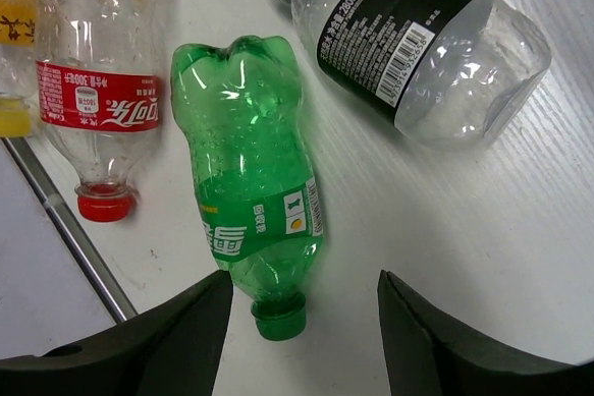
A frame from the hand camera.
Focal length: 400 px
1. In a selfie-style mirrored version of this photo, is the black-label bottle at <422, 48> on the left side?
Yes
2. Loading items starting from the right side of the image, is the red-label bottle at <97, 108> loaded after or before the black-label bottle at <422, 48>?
After
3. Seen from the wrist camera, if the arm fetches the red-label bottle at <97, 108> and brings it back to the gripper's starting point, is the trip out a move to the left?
Yes
